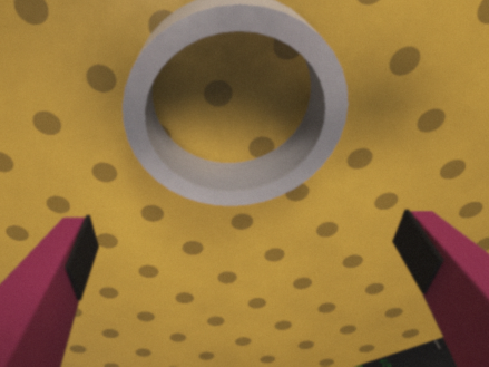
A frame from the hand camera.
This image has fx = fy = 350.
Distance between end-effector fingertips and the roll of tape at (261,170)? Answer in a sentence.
Measured at the fingertips, my distance to the roll of tape is 7.7 cm.
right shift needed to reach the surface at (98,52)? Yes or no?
no
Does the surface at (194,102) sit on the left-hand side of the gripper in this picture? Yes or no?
yes
